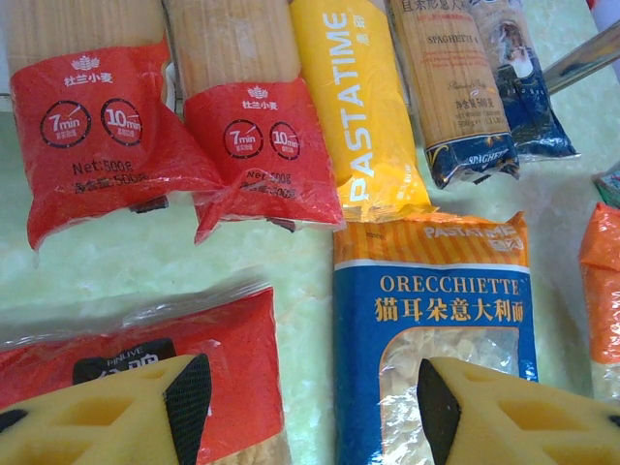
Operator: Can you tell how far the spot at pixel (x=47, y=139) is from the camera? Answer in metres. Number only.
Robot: 0.154
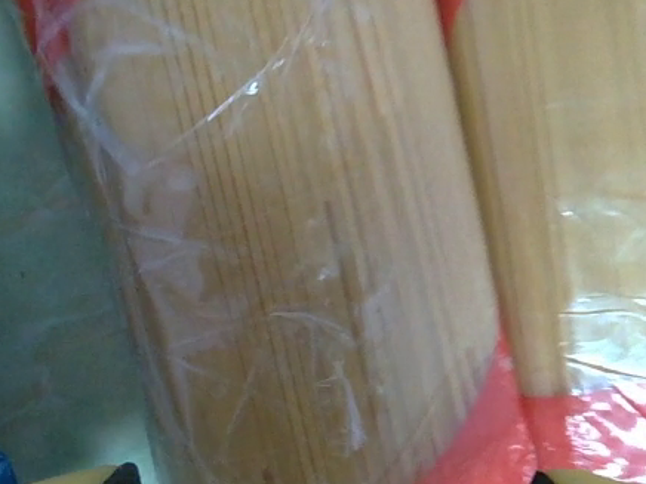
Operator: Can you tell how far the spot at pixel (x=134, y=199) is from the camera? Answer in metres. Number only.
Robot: 0.102
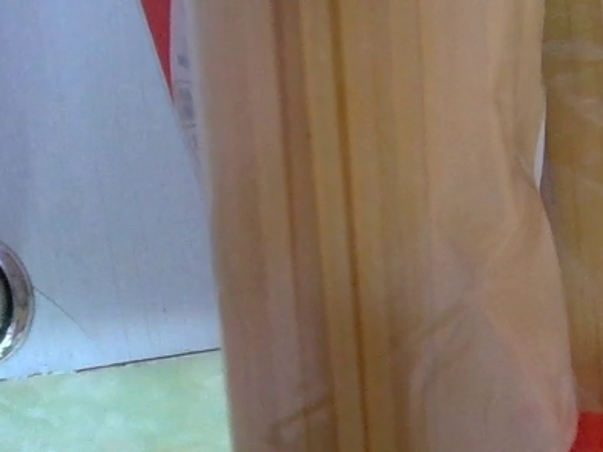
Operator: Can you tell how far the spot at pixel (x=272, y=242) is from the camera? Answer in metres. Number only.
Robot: 0.062
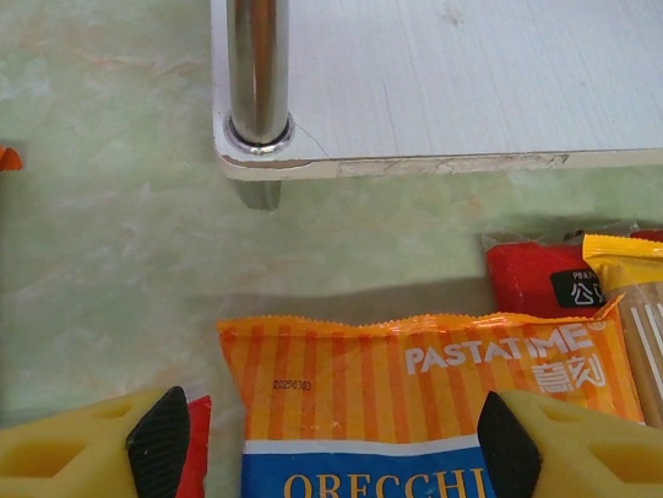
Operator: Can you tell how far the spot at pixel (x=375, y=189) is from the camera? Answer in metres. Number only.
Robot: 0.288
